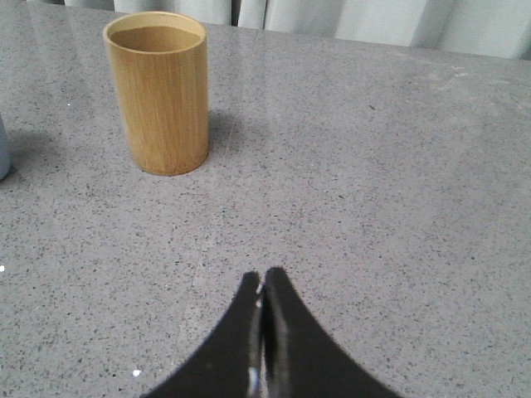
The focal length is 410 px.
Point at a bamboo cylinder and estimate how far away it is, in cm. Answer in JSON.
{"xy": [153, 43], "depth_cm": 37.5}
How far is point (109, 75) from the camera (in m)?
0.53
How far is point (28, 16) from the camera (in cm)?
62.4
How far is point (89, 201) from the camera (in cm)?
37.2
